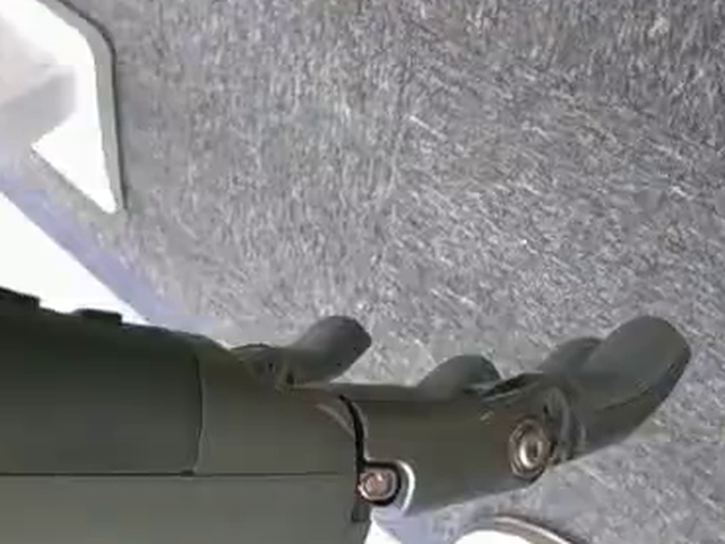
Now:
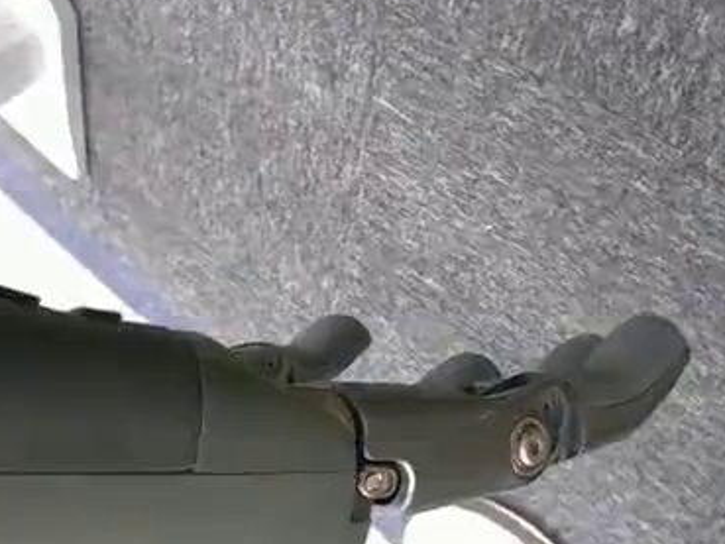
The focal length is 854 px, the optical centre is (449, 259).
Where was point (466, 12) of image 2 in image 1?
[494, 23]
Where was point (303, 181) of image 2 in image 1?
[335, 204]
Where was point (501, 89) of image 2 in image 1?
[533, 98]
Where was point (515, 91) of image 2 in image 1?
[547, 99]
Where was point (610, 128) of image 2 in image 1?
[645, 132]
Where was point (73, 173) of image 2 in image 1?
[110, 207]
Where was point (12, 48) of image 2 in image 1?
[47, 84]
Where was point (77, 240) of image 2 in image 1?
[115, 274]
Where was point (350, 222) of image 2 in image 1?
[383, 243]
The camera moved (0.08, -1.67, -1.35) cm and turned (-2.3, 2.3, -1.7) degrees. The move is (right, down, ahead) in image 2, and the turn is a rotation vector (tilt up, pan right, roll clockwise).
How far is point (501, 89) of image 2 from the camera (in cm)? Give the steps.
Match in image 1: (533, 98)
Lens distortion: small
Without the rotation = (533, 98) rotated by (2.3, -2.3, 1.7) degrees = (504, 65)
Shift in y = 65 - 89 = -24 px
Pixels from centre = 65 - 259 = -194 px
Depth = (focal length · move down - pixels from centre · move ahead) / shift = (854 · (-1.67) - (-194) · (-1.35)) / (-24) = (-1426.18 - 261.9) / (-24) = -1688.08 / (-24) = 70.3 cm
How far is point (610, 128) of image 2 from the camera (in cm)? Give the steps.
Match in image 1: (645, 132)
Lens distortion: small
Without the rotation = (645, 132) rotated by (2.3, -2.3, 1.7) degrees = (615, 103)
Shift in y = 103 - 128 = -25 px
Pixels from centre = 103 - 259 = -156 px
Depth = (focal length · move down - pixels from centre · move ahead) / shift = (854 · (-1.67) - (-156) · (-1.35)) / (-25) = (-1426.18 - 210.6) / (-25) = -1636.78 / (-25) = 65.5 cm
